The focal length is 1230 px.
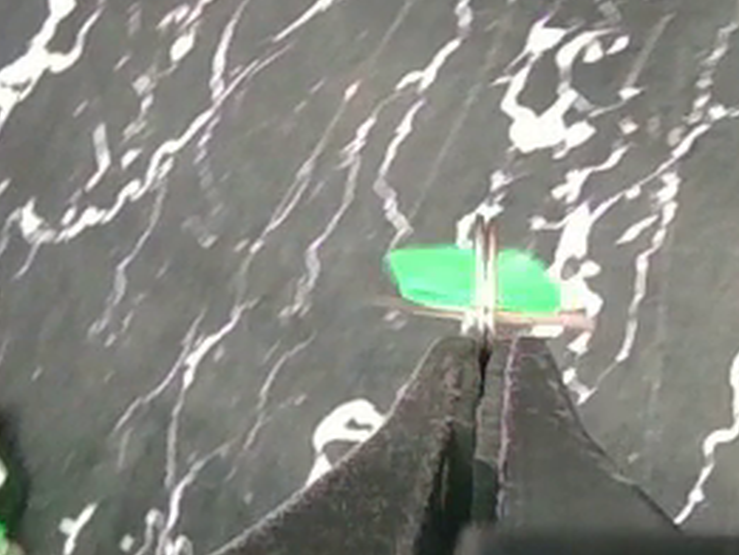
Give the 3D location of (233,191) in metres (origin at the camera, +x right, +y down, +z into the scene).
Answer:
(-0.043, -0.029, 0.415)

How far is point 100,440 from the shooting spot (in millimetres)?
417

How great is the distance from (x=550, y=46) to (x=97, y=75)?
0.166 m

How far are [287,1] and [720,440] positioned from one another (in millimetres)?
206

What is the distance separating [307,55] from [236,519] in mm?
151

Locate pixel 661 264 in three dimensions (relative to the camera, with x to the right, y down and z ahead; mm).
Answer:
(85, -4, 350)

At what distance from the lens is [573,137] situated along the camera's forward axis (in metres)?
0.369

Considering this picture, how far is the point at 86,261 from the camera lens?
0.433 meters

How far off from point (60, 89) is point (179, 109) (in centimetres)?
5.1

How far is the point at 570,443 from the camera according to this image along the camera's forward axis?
10.3cm

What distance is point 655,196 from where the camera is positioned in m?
0.355

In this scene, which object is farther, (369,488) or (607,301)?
(607,301)

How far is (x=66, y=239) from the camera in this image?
17.28 inches

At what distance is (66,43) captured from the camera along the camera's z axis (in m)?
0.456

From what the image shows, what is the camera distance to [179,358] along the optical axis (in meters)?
0.411

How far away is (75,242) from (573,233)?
0.176m

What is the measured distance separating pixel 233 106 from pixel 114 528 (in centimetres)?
14.2

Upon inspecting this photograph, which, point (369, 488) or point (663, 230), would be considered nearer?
point (369, 488)

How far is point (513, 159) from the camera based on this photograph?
14.80 inches

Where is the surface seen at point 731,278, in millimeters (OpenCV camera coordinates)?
(104, 0, 341)
